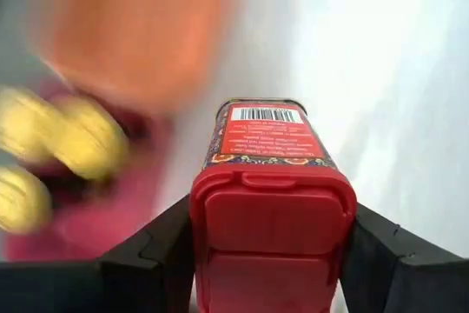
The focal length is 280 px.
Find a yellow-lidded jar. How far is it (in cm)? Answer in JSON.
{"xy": [13, 198], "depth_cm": 21.9}
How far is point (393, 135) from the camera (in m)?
0.272
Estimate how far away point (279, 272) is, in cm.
8.4
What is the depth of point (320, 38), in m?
0.283
